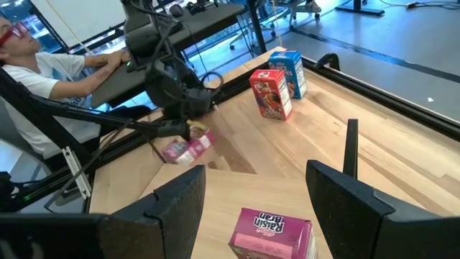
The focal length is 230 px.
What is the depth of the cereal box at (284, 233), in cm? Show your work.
True size ≈ 7.5 cm
Edges: (233, 233), (313, 233)
Apparent size = 313 - 233 = 80 px
Distance from the camera = focal length × true size / apparent size = 230 × 7.5 / 80 = 21.6 cm
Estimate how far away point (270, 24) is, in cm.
345.9
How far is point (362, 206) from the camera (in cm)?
6.5
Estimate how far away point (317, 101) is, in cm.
60.3
